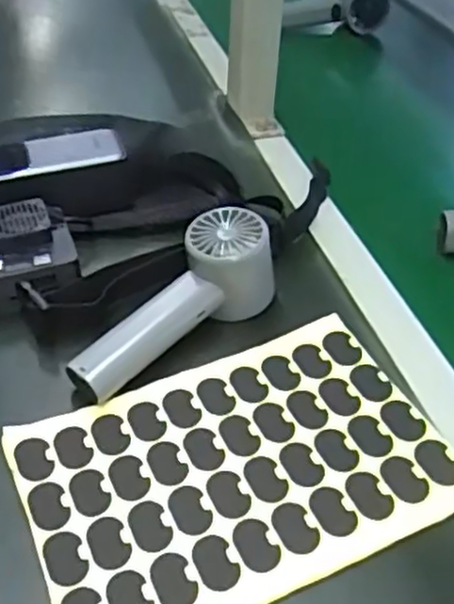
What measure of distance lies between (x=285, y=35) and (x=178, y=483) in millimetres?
704

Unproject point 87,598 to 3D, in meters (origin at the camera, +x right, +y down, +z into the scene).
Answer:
(-0.066, 0.140, 0.341)

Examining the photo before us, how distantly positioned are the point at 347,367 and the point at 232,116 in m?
0.34

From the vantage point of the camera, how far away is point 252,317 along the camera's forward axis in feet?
1.60

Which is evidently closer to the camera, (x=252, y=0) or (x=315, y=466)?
(x=315, y=466)

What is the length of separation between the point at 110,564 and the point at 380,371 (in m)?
0.19

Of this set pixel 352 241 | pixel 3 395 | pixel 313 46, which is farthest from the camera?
pixel 313 46

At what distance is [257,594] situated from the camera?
341 millimetres

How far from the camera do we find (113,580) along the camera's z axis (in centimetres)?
34.6

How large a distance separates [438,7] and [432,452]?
2.798 ft

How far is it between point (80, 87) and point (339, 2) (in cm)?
39.7

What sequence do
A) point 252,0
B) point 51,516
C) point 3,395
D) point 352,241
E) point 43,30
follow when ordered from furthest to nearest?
1. point 43,30
2. point 252,0
3. point 352,241
4. point 3,395
5. point 51,516

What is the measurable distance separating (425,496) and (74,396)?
0.700 feet

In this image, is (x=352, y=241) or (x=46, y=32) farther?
(x=46, y=32)

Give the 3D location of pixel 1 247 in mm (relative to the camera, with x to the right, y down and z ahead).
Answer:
(-158, -38, 500)

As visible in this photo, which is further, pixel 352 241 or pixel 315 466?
pixel 352 241

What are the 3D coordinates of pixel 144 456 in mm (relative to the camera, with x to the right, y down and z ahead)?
(-46, 87, 402)

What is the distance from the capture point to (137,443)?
1.338ft

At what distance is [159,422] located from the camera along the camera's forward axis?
0.42 meters

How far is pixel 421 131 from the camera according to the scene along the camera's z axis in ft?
3.21

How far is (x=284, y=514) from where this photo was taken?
14.65 inches

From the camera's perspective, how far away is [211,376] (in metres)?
0.44

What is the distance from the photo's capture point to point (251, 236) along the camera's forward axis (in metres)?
0.47
